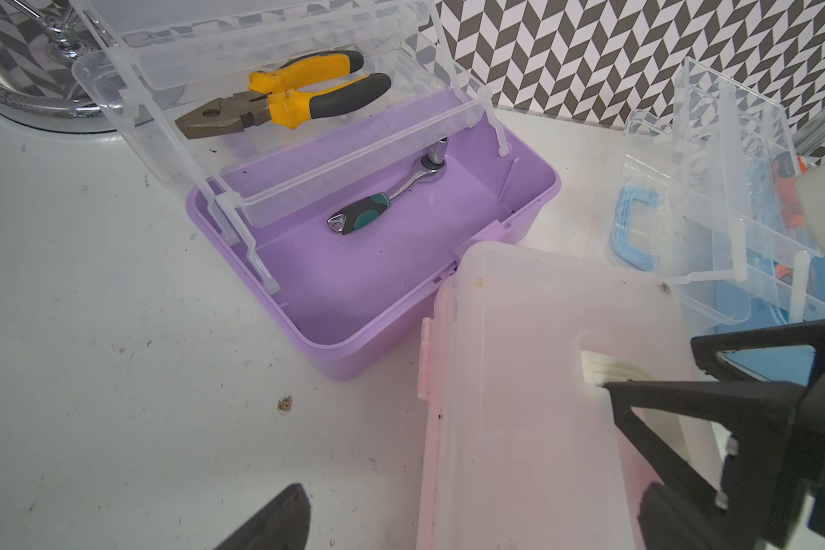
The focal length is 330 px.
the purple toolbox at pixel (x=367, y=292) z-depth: 12.0 inches
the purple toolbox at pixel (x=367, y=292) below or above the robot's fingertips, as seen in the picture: above
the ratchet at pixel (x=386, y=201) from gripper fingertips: 11.7 inches
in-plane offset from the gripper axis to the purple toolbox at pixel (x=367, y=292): 2.9 inches left, then 1.9 inches down
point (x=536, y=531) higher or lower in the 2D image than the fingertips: lower
